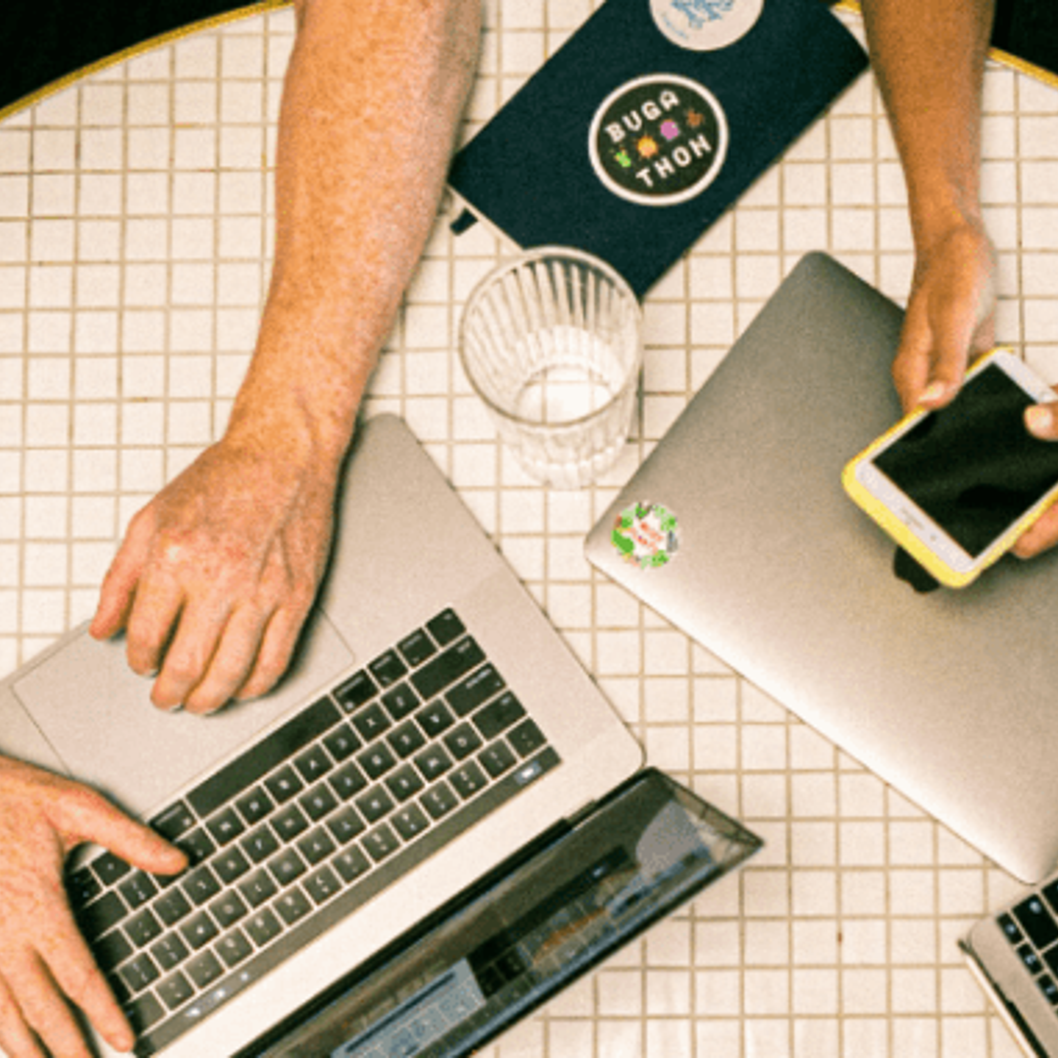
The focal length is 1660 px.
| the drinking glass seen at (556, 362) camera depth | 90.8 centimeters |
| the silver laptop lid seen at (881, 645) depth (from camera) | 86.8 centimeters |
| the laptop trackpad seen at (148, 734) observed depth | 88.2 centimeters |
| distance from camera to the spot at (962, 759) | 86.0 centimeters |
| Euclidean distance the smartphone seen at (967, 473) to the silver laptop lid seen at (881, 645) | 10.1 centimeters |
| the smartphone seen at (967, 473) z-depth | 84.1 centimeters |
